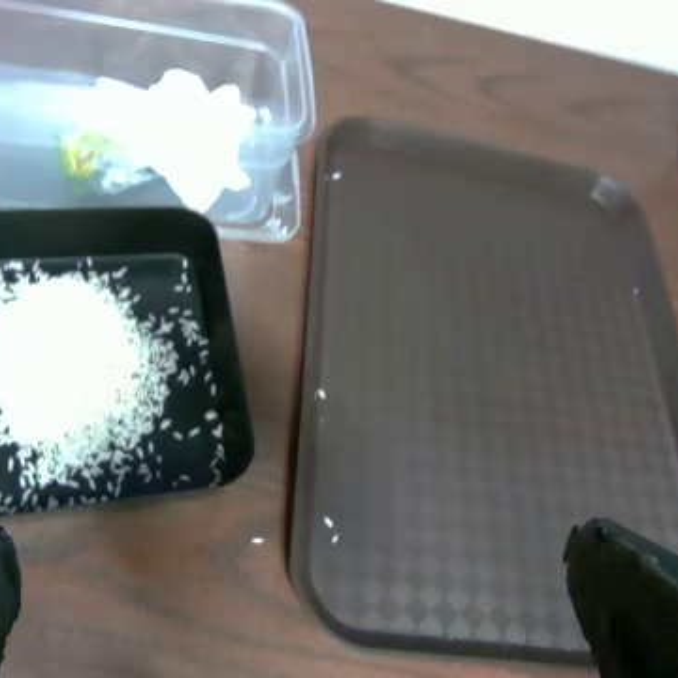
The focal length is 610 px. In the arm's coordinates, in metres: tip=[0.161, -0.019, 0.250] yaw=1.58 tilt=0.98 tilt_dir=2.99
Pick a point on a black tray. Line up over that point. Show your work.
Black tray: pixel (500, 422)
Where the gripper would land: (168, 641)
Error right in the picture ≈ 0.209 m
Error up in the picture ≈ 0.140 m
Picture right, in the arm's axes = (cos(yaw), sin(yaw)) = (cos(1.58), sin(1.58)) = (-0.009, 1.000)
Picture up, in the arm's axes = (-sin(yaw), cos(yaw)) = (-1.000, -0.009)
Move = error right * picture right + error up * picture up = 0.209 * (-0.009, 1.000) + 0.140 * (-1.000, -0.009) = (-0.142, 0.208) m
Target = tip + move = (0.161, -0.019) + (-0.142, 0.208) = (0.019, 0.189) m
Distance to move = sqrt((-0.142)^2 + 0.208^2) = 0.252 m
Lined up before the move (within 0.02 m)? 0.252 >= 0.02, so no
